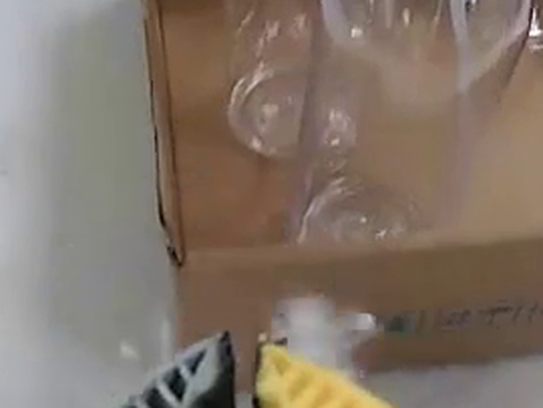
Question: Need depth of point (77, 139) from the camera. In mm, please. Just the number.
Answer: 262

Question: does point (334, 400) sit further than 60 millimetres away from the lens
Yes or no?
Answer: yes

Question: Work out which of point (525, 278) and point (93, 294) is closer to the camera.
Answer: point (525, 278)

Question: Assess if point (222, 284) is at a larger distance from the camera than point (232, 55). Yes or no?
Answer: no

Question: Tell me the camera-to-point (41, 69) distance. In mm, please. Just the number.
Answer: 280

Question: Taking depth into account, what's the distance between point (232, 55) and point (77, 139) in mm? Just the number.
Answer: 51

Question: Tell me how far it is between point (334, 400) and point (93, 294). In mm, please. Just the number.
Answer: 128

